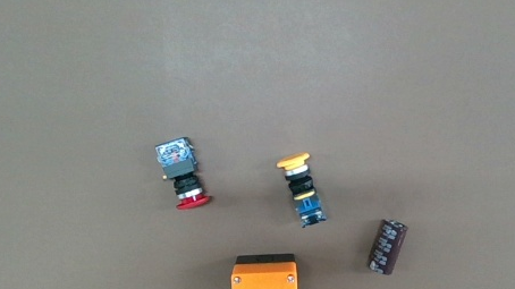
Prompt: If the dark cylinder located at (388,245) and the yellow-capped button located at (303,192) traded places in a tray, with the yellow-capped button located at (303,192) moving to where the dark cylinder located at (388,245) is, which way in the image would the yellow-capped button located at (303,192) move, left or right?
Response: right

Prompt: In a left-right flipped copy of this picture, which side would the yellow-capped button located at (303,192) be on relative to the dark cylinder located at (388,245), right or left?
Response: right

